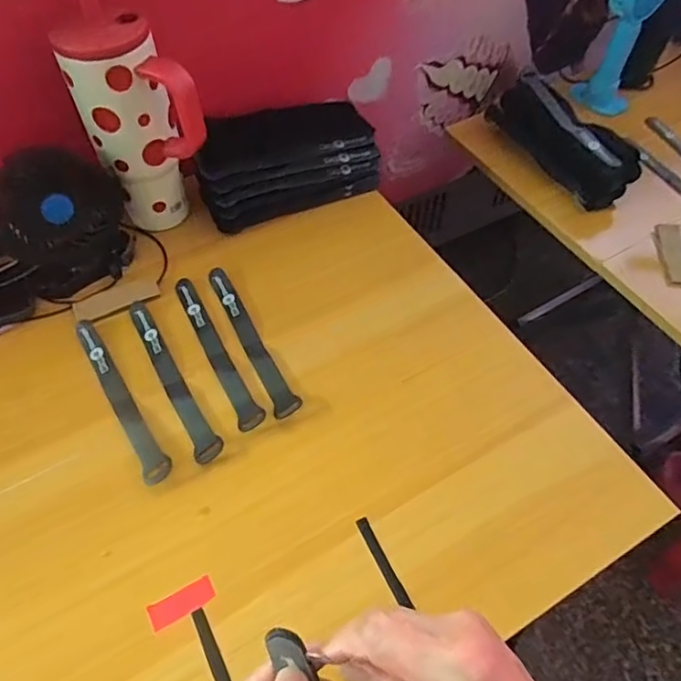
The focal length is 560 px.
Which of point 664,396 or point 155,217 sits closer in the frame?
point 155,217

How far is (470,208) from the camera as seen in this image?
1.114m

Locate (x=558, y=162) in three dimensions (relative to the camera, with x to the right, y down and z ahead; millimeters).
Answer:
(276, -227, 716)

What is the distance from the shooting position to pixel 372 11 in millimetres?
653

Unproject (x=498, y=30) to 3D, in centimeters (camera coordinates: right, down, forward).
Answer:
(21.5, -42.4, 76.7)

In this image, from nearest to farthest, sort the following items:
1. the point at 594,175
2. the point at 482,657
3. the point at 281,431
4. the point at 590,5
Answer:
the point at 482,657
the point at 281,431
the point at 594,175
the point at 590,5

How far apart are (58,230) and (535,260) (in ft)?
3.286

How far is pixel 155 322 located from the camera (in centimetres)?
55.6

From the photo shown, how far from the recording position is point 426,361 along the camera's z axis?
524mm

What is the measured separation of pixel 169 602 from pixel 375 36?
0.651m

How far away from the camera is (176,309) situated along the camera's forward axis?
0.567 metres

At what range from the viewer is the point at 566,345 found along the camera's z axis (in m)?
1.252

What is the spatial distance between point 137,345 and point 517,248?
3.139 feet

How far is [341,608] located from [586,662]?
2.252ft

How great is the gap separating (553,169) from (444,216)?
0.439 metres

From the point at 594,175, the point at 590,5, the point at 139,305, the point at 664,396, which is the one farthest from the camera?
the point at 664,396

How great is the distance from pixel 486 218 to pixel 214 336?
730mm

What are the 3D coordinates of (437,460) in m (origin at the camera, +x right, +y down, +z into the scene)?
(0.086, 0.107, 0.500)

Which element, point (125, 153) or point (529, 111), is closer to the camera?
point (125, 153)

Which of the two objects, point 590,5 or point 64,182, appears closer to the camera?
point 64,182

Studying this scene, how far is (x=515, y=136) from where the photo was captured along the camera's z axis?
0.762 m

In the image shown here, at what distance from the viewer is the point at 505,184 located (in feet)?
2.433

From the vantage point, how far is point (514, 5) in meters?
0.744
